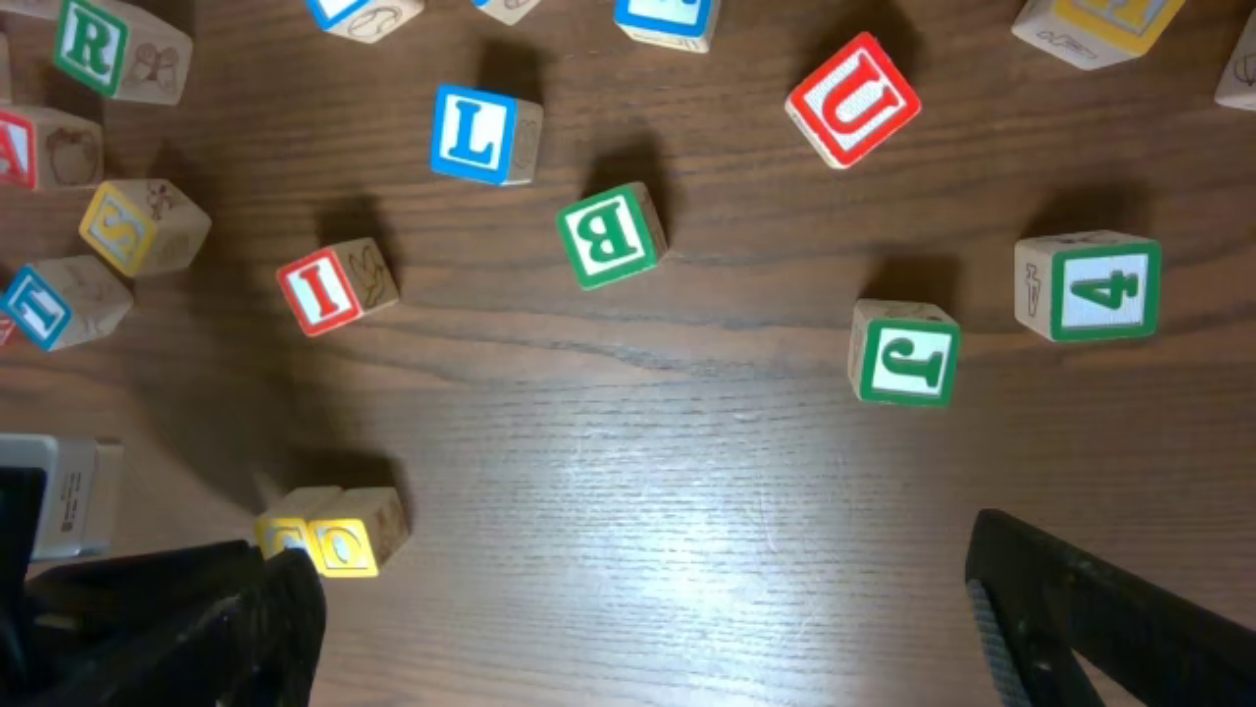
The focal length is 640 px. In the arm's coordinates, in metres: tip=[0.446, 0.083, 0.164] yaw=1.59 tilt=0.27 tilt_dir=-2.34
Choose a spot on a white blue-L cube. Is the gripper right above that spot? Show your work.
White blue-L cube: pixel (485, 126)
Going straight down, the gripper lands at: (706, 339)
Gap right in the image ≈ -0.077 m
Gap up in the image ≈ 0.081 m
Image right, in the arm's axes = (cos(yaw), sin(yaw)) = (cos(1.59), sin(1.59)) = (-0.019, 1.000)
Image up, in the arm's axes = (-sin(yaw), cos(yaw)) = (-1.000, -0.019)
Move = gap right × image right + gap up × image up = -0.077 × (-0.019, 1.000) + 0.081 × (-1.000, -0.019) = (-0.080, -0.079) m
New position = tip + move = (0.446, 0.083) + (-0.080, -0.079) = (0.366, 0.004) m
Distance to move = √((-0.080)² + (-0.079)²) = 0.112 m
Lined up (within 0.02 m)? 0.112 ≥ 0.02, so no
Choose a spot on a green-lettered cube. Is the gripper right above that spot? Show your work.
Green-lettered cube: pixel (1088, 273)
Going straight down, the gripper lands at: (706, 339)
Gap right in the image ≈ 0.120 m
Gap up in the image ≈ 0.035 m
Image right, in the arm's axes = (cos(yaw), sin(yaw)) = (cos(1.59), sin(1.59)) = (-0.019, 1.000)
Image up, in the arm's axes = (-sin(yaw), cos(yaw)) = (-1.000, -0.019)
Move = gap right × image right + gap up × image up = 0.120 × (-0.019, 1.000) + 0.035 × (-1.000, -0.019) = (-0.037, 0.119) m
New position = tip + move = (0.446, 0.083) + (-0.037, 0.119) = (0.409, 0.202) m
Distance to move = √((-0.037)² + 0.119²) = 0.125 m
Lined up (within 0.02 m)? 0.125 ≥ 0.02, so no
